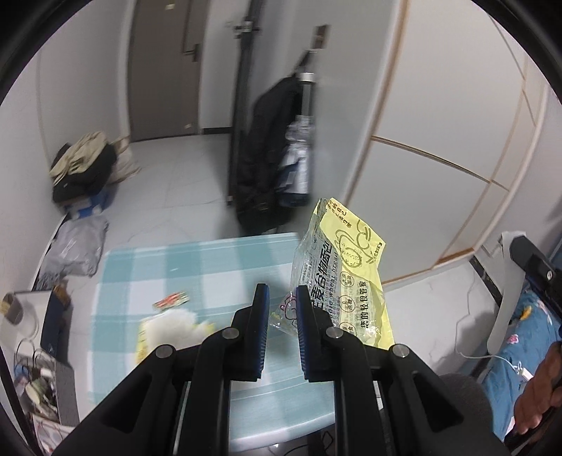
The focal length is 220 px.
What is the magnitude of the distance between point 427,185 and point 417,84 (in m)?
0.284

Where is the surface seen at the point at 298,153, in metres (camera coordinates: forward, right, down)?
(0.468, 0.041, -0.199)

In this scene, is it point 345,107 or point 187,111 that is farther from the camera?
point 187,111

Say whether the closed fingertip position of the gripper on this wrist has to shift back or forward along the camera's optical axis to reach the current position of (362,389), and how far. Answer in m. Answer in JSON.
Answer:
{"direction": "back", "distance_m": 0.081}

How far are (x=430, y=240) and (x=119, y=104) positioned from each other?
2.835m

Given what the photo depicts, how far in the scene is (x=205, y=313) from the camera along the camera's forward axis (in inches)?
13.04

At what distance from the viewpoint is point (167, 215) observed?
1105 mm

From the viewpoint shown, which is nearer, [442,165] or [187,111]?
[442,165]

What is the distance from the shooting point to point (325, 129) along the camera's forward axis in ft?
1.416

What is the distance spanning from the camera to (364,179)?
401mm

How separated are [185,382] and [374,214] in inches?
20.46

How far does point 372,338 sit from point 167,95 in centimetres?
260.2

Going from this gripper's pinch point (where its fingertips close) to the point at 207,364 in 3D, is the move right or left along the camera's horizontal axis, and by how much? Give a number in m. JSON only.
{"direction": "left", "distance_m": 0.023}

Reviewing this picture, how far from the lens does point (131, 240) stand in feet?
3.048

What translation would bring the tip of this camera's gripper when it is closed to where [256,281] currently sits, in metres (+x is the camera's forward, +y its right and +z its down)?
(0.262, -0.043, 0.042)

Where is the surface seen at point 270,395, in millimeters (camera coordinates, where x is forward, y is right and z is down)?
(253, -14, 224)

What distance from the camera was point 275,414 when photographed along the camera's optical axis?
23.1 centimetres

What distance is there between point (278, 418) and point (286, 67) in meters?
0.917

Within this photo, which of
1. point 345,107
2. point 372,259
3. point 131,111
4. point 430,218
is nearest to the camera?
point 372,259

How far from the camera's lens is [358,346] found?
0.224 feet

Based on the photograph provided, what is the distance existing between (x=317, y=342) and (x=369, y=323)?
0.274 ft

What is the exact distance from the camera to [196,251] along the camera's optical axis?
0.418 m

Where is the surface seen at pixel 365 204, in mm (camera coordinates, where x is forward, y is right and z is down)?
(455, 191, -78)

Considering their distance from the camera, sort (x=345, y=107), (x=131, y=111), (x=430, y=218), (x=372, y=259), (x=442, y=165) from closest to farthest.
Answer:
(x=372, y=259) < (x=345, y=107) < (x=442, y=165) < (x=430, y=218) < (x=131, y=111)

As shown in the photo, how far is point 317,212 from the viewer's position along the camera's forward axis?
0.176 metres

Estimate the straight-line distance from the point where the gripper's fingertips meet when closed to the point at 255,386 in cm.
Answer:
22.3
